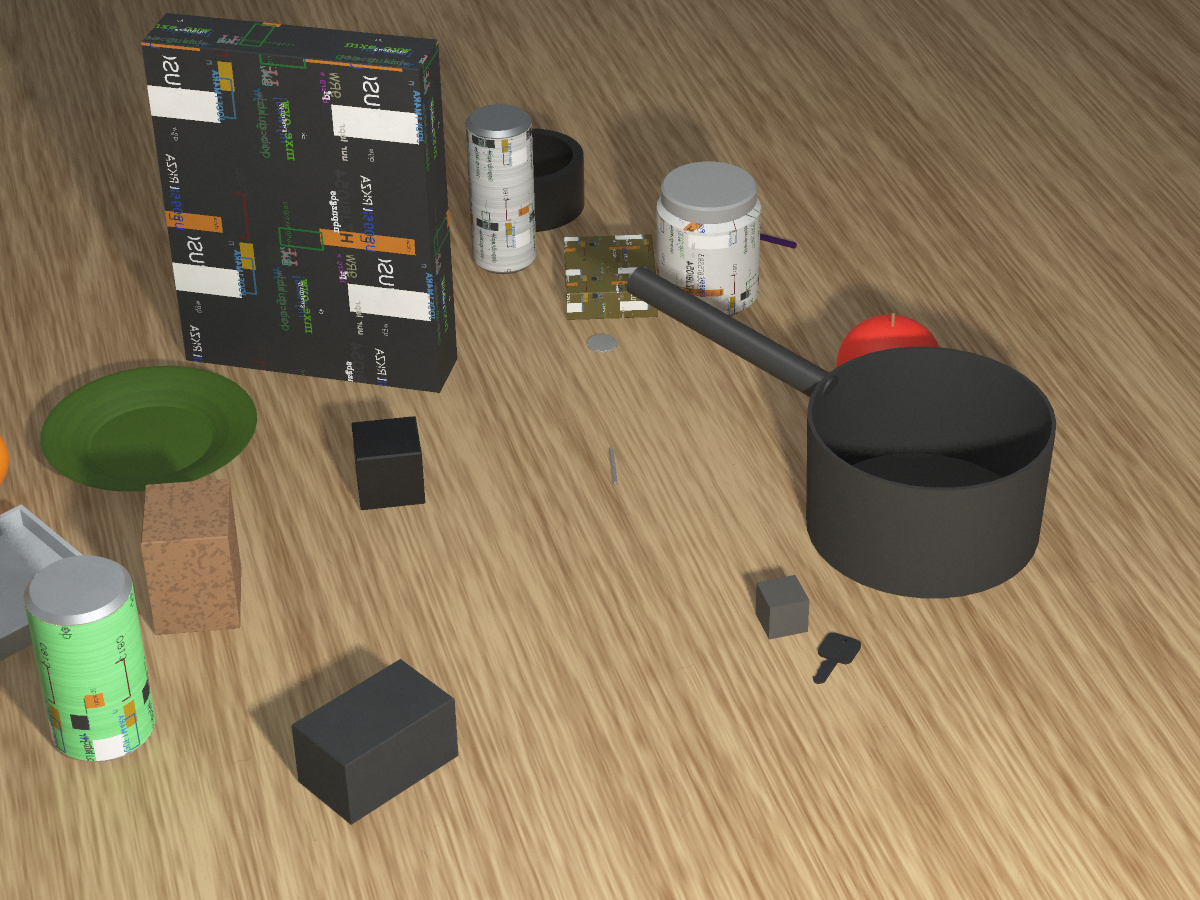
Question: In the actual world, the block at [388, 463] is how far from the spot at pixel [118, 249], in metres?
Answer: Roughly 0.44 m

Question: How far away from the viewer does the can at [501, 188] sit, in metres?
Answer: Roughly 1.93 m

Question: Work out how far the box at [305, 198] is from the camera's viewpoint. Answer in metres.
Answer: Roughly 1.77 m

Question: Need depth of the block at [388, 463] from the camera. Answer in metres.
Answer: Roughly 1.71 m

